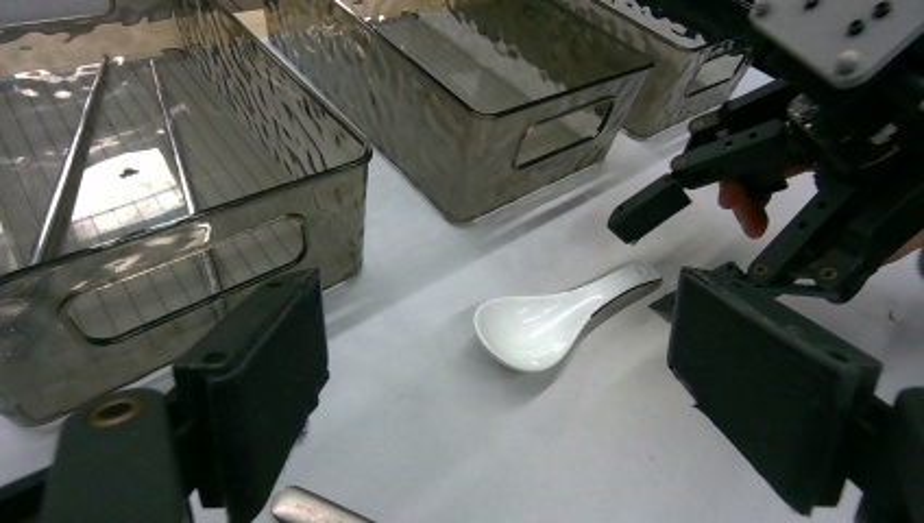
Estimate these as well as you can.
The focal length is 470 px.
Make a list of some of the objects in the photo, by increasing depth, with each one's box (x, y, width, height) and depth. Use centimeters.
1. silver metal utensil: [150, 59, 77, 259], 22.8 cm
2. silver metal utensil: [28, 54, 81, 212], 23.9 cm
3. white ceramic spoon: [475, 262, 185, 111], 24.0 cm
4. clear gray plastic bin: [0, 0, 370, 425], 27.6 cm
5. clear gray plastic bin: [556, 0, 194, 137], 33.3 cm
6. clear gray plastic bin: [266, 0, 383, 222], 37.3 cm

